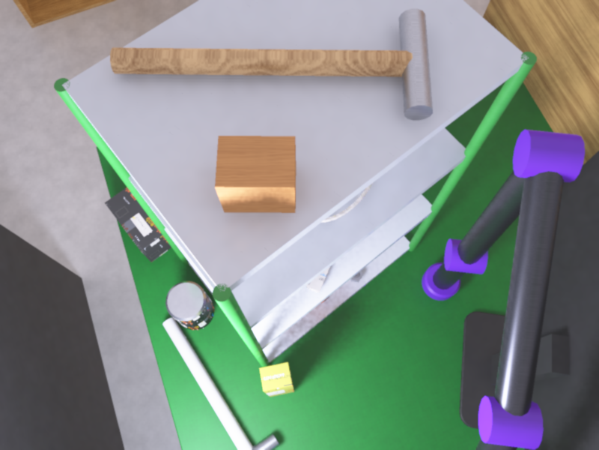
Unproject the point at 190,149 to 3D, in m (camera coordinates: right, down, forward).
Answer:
(-0.103, -0.071, 0.517)

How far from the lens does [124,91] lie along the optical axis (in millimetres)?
540

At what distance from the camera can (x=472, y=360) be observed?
105.6 cm

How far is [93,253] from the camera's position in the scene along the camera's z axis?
6.378 feet

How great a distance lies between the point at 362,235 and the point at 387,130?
0.209 m

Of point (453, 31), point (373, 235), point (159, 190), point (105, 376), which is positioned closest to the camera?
point (159, 190)

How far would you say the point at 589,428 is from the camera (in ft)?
2.336

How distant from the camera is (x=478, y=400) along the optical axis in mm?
1031

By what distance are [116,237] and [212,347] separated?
3.385 feet

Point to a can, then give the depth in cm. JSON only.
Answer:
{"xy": [189, 305], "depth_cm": 99.3}

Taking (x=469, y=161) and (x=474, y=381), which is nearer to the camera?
(x=469, y=161)

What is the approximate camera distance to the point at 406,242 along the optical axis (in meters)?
1.132

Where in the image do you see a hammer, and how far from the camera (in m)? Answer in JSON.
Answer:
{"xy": [301, 63], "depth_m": 0.522}

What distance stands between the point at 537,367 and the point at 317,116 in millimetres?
565

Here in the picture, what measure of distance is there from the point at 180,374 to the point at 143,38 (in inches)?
27.37

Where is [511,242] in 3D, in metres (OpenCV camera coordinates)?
(0.445, 0.037, 1.147)

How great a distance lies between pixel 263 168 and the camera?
0.447 metres

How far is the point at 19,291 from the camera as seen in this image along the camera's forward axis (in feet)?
4.480

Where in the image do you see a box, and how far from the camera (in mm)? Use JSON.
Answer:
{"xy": [276, 379], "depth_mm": 865}

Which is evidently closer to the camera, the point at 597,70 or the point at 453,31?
the point at 453,31
